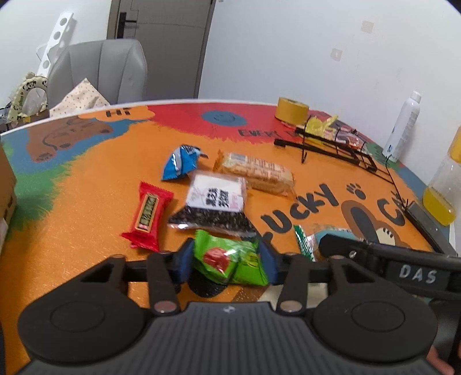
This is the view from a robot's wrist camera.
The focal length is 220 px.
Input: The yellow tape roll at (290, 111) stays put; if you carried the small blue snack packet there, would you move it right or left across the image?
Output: right
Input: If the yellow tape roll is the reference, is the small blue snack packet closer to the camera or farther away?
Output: closer
